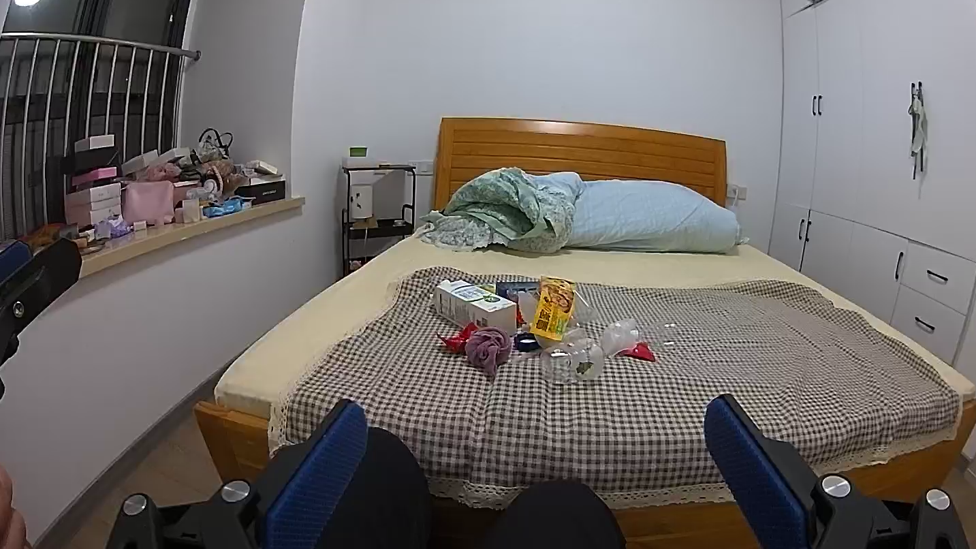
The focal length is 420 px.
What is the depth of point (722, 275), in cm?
142.8
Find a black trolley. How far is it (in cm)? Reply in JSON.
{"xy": [376, 217], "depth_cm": 222.3}
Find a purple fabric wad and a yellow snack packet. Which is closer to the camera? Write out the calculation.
Purple fabric wad: at (490, 346), depth ≈ 69.2 cm
Yellow snack packet: at (554, 310), depth ≈ 78.6 cm
Comparison: 69.2 < 78.6
Answer: purple fabric wad
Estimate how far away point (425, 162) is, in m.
2.35
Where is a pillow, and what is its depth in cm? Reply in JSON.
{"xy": [656, 222], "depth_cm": 173.6}
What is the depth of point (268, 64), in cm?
150.0
